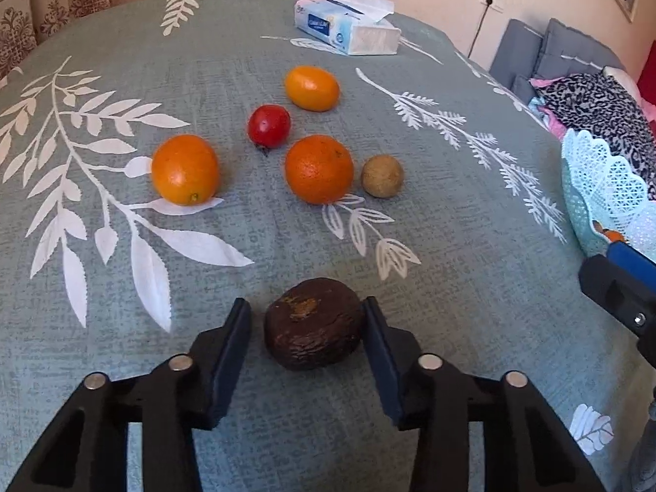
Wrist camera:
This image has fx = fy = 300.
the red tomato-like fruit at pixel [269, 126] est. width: 0.028 m.
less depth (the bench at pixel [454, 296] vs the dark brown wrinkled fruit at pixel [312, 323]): The dark brown wrinkled fruit.
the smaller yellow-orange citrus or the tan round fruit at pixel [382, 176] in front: The tan round fruit.
